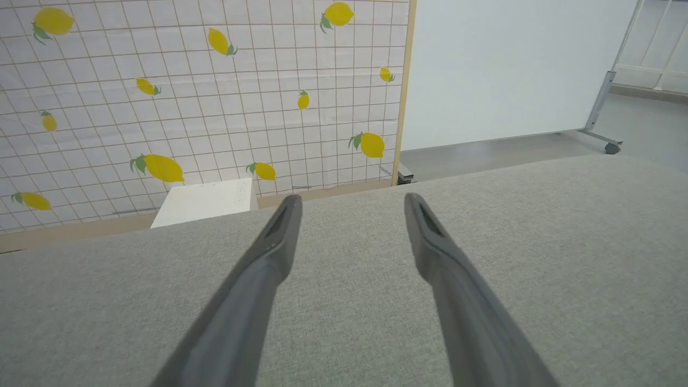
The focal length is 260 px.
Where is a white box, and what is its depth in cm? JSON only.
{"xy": [207, 201], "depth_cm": 67.2}
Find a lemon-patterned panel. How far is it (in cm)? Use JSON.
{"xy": [187, 97], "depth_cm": 62.1}
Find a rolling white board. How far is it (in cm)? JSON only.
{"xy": [511, 69], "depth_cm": 103.1}
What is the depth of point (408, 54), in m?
0.70
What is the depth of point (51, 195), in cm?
64.6
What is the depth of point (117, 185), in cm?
67.9
